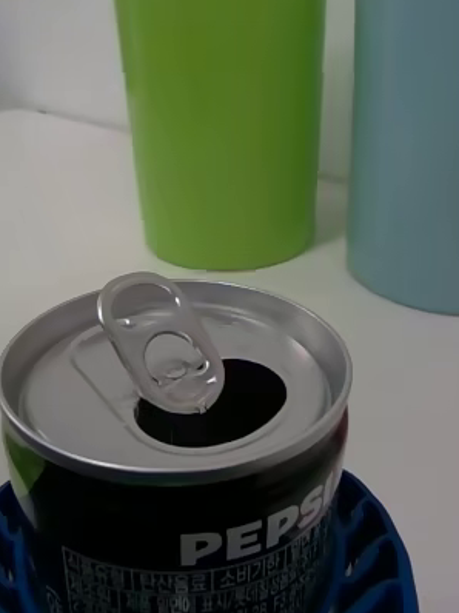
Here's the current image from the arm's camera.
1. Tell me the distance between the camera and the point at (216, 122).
The camera is 41.8 centimeters from the point at (216, 122).
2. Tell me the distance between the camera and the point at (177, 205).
The camera is 46.0 centimeters from the point at (177, 205).
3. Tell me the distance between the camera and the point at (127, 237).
The camera is 54.2 centimeters from the point at (127, 237).
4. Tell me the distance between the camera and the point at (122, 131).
The camera is 85.2 centimeters from the point at (122, 131).
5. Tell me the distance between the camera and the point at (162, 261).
The camera is 49.9 centimeters from the point at (162, 261).
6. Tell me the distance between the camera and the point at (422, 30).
The camera is 33.5 centimeters from the point at (422, 30).
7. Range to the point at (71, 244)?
Somewhere near 53.3 centimeters.
